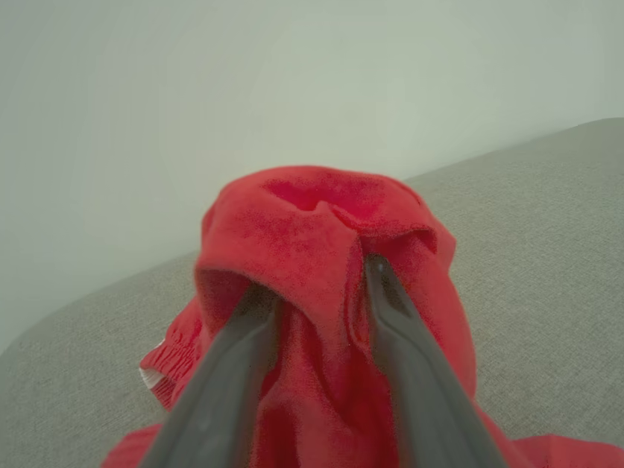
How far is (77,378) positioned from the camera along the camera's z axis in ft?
0.712

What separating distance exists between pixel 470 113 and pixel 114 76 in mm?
419

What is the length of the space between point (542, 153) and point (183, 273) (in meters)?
0.437

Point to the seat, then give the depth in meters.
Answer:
(607,256), 0.256 meters

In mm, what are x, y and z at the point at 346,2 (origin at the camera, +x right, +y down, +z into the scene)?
(34, -228, 366)

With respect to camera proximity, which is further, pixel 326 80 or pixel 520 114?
pixel 520 114

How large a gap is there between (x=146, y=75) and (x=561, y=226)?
1.238 ft

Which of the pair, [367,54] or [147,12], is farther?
[367,54]

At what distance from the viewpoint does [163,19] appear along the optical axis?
0.314m

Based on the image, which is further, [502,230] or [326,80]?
[326,80]

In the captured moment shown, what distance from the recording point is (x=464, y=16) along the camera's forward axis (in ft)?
1.391

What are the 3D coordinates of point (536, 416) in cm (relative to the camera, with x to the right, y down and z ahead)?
(11.0, 8.9, 16.3)

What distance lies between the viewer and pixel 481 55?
1.497 feet

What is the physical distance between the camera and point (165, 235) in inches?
15.68

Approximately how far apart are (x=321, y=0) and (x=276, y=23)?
2.01 inches

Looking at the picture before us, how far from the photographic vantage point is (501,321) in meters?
0.213

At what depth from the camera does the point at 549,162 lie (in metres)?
0.413

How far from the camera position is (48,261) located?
1.178 ft
